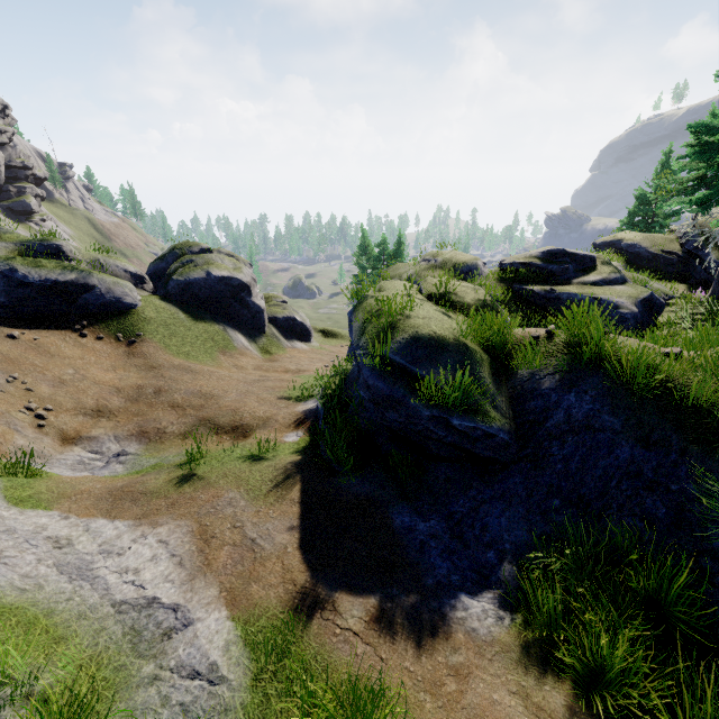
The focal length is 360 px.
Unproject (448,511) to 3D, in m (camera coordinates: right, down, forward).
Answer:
(1.61, 2.74, 6.47)

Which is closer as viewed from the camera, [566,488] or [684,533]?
[684,533]

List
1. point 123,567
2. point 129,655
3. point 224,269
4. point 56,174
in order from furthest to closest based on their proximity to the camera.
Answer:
point 56,174, point 224,269, point 123,567, point 129,655

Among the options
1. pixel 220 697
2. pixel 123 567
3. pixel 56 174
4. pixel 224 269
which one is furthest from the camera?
pixel 56 174

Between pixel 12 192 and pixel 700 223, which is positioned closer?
pixel 700 223

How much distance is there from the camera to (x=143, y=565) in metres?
5.61

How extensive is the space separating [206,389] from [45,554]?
8.58m

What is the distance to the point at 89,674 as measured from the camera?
382 cm

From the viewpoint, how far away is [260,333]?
76.6ft

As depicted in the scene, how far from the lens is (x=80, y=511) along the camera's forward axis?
667 cm

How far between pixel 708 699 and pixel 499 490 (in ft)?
10.4

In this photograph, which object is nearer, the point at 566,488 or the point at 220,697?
the point at 220,697

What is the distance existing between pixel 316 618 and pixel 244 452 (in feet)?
16.5

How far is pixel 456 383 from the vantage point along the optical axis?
6262mm

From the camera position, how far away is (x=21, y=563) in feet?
16.9

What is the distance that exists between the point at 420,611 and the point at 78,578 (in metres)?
4.96

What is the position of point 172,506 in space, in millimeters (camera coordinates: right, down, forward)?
(-3567, 2796, 6855)

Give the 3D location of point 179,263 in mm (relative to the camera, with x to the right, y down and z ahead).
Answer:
(-9969, -5310, 19875)

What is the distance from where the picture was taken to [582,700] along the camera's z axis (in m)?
3.82

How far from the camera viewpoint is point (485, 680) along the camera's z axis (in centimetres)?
405

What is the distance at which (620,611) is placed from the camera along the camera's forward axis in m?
4.33

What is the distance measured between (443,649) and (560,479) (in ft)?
9.93

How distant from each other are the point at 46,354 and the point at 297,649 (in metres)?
13.7
